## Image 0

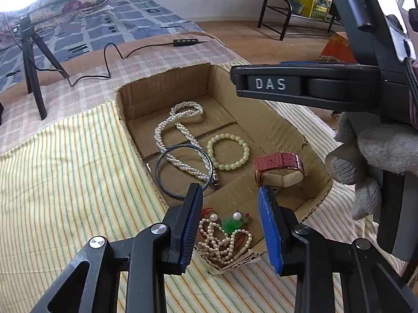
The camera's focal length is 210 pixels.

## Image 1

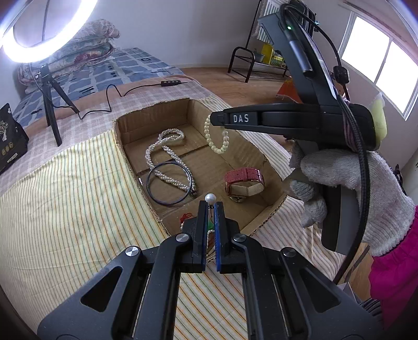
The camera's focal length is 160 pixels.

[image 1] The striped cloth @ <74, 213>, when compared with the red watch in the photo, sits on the left.
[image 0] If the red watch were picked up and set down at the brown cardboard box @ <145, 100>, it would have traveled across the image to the left.
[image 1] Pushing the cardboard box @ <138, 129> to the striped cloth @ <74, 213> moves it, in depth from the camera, closer
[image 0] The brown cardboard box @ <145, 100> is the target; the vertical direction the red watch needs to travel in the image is up.
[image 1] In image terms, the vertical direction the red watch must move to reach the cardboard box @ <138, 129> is up.
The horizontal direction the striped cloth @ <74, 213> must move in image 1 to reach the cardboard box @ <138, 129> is right.
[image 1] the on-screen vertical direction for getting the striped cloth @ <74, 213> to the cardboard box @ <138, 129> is up
